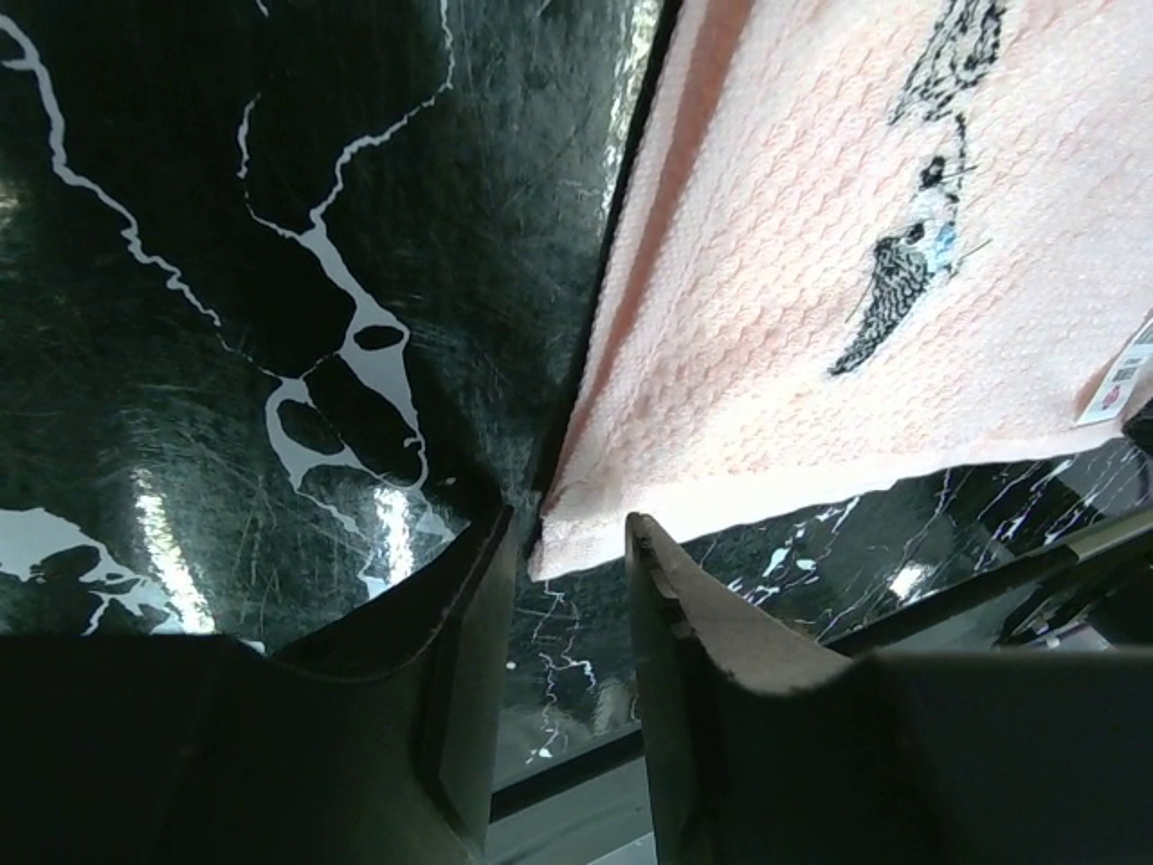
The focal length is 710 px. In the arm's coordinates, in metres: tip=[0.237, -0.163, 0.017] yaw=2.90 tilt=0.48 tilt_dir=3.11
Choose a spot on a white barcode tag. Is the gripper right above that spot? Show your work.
White barcode tag: at (1114, 391)
Spot straight below the gripper: (556, 508)
Gap right in the picture ~ 0.205 m
Gap up in the picture ~ -0.034 m, after correcting for the viewing angle (in raw pixels, the point is above the landing spot)
Picture right, in the arm's axes = (cos(yaw), sin(yaw)) = (cos(2.90), sin(2.90)) = (-0.971, 0.239)
Picture up, in the arm's axes = (-sin(yaw), cos(yaw)) = (-0.239, -0.971)
Move = gap right * picture right + gap up * picture up = 0.205 * (-0.971, 0.239) + (-0.034) * (-0.239, -0.971) = (-0.191, 0.082) m
New position = tip + move = (0.237, -0.163) + (-0.191, 0.082) = (0.046, -0.081) m
Length of the move = sqrt((-0.191)**2 + 0.082**2) = 0.208 m
Lined up (within 0.02 m)? 0.208 >= 0.02, so no
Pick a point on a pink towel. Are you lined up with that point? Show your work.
Pink towel: at (878, 280)
Spot straight below the gripper: (556, 508)
Gap right in the picture ~ 0.072 m
Gap up in the picture ~ 0.041 m
Picture right, in the arm's axes = (cos(yaw), sin(yaw)) = (cos(2.90), sin(2.90)) = (-0.971, 0.239)
Picture up, in the arm's axes = (-sin(yaw), cos(yaw)) = (-0.239, -0.971)
Move = gap right * picture right + gap up * picture up = 0.072 * (-0.971, 0.239) + 0.041 * (-0.239, -0.971) = (-0.080, -0.023) m
New position = tip + move = (0.237, -0.163) + (-0.080, -0.023) = (0.157, -0.186) m
Length of the move = sqrt((-0.080)**2 + (-0.023)**2) = 0.083 m
Lined up (within 0.02 m)? 0.083 >= 0.02, so no
